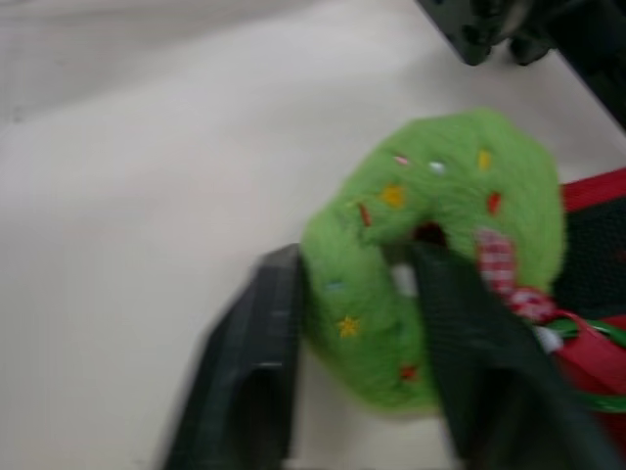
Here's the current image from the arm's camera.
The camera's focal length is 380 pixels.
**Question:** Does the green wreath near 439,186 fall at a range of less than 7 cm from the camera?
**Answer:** No

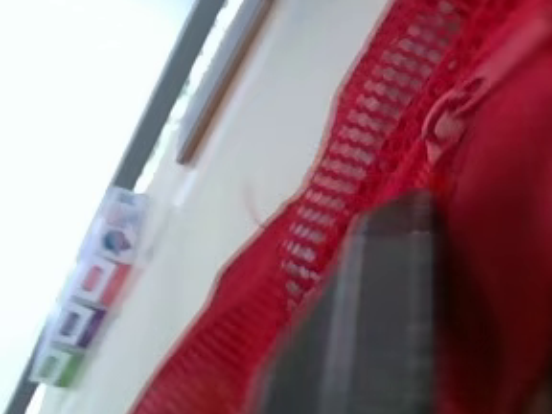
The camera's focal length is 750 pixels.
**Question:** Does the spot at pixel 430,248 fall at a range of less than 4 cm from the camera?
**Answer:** No

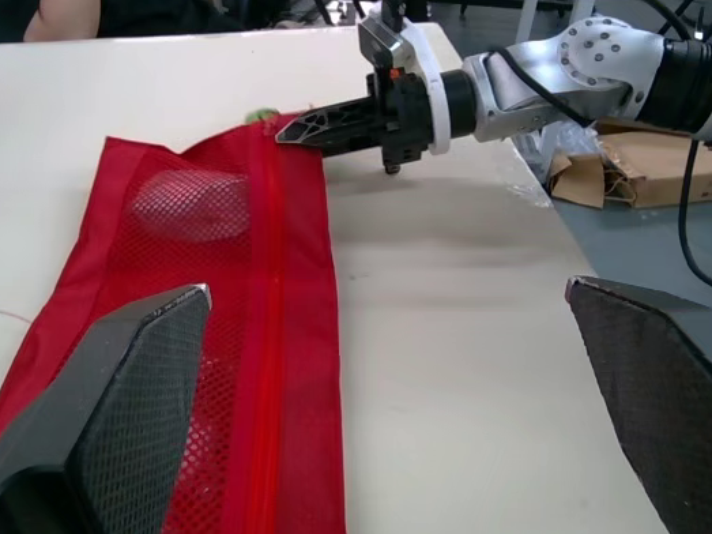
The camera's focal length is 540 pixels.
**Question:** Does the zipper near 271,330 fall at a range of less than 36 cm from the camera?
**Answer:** Yes

